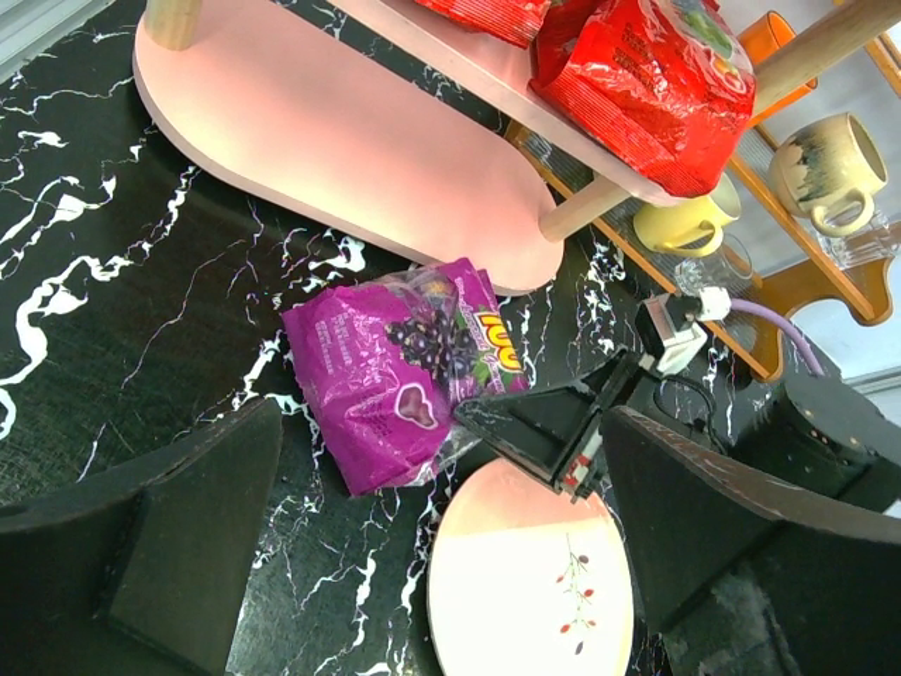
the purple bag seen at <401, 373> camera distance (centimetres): 34.1
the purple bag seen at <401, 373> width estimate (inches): 5.6
